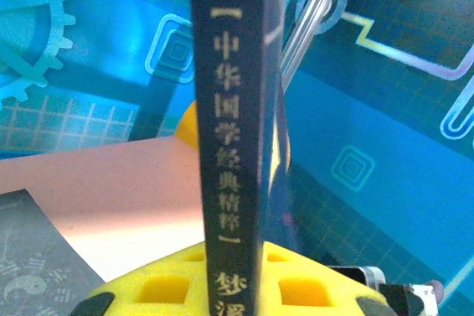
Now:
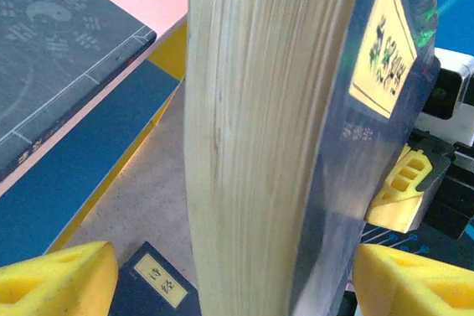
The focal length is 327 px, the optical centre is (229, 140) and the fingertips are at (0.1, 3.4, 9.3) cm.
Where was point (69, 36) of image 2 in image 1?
[31, 311]
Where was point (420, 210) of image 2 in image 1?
out of view
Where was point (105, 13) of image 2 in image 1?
[81, 284]
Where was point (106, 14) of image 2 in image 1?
[82, 284]
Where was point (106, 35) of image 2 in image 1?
[69, 308]
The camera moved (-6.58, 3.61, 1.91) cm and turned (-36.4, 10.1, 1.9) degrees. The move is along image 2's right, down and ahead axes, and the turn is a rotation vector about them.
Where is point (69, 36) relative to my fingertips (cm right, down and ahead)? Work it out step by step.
In image 1: (31, 311)
Lens distortion: small
With the camera's turn undone = (31, 311) rotated by (36.4, -10.1, -1.9) degrees = (-25, 103)
Parallax in x = -25 - 69 = -94 px
Pixels from centre = -25 - 229 = -254 px
Depth = (focal length × move right - pixels from centre × move ahead) / parallax = (327 × (-6.58) - (-254) × 1.91) / (-94) = (-2151.66 - (-485.14)) / (-94) = -1666.52 / (-94) = 17.7 cm
Right of the camera ≈ -8.8 cm
Down from the camera ≈ -5.7 cm
From the fingertips = (right, down, depth) - fingertips = (-8.8, -5.7, 17.7) - (0.1, 3.4, 9.3) = (-8.9, -9.1, 8.4) cm
Between the fingers? no
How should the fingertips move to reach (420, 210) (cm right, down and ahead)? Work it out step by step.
In image 1: out of view, so can't triangulate
Estimated depth ≈ 22.2 cm
Right of the camera ≈ 13.2 cm
Down from the camera ≈ 4.8 cm
From the fingertips = (right, down, depth) - fingertips = (13.2, 4.8, 22.2) - (0.1, 3.4, 9.3) = (13.1, 1.4, 12.9) cm
Between the fingers? no
